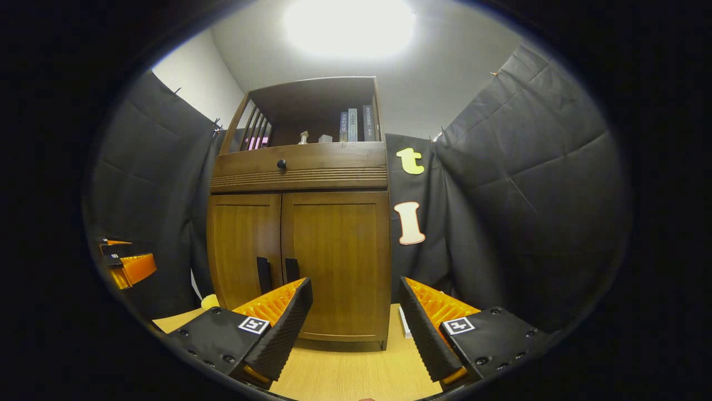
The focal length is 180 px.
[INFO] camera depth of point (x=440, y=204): 120.7 cm
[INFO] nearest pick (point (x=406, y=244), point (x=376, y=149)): point (x=376, y=149)
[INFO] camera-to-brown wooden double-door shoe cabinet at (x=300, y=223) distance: 43.2 cm
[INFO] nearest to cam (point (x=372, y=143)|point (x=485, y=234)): point (x=372, y=143)
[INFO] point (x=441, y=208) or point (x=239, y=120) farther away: point (x=441, y=208)
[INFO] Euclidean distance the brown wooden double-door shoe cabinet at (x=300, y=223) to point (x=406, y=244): 88.3 cm
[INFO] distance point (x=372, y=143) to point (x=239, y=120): 56.4 cm
